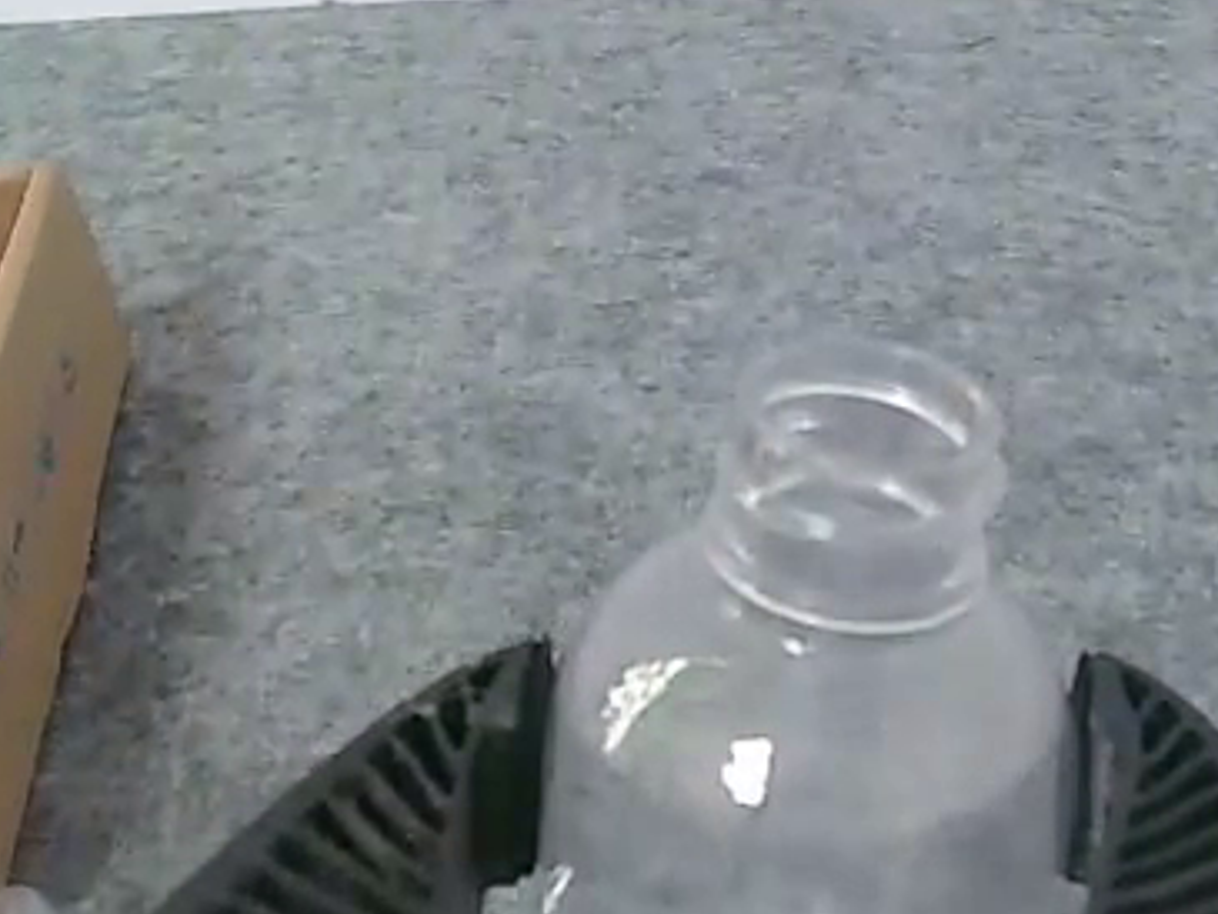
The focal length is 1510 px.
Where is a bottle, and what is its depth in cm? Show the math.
Pixel: (805, 812)
Edges: (553, 752), (1070, 775)
Span in the image = √((1070 − 553)² + (775 − 752)²) = 518 px
True span ≈ 4.1 cm
Distance = focal length × true span / span in the image = 1510 × 4.1 / 518 = 12.0 cm
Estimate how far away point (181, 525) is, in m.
0.28
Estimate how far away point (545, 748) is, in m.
0.12
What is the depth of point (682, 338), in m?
0.30
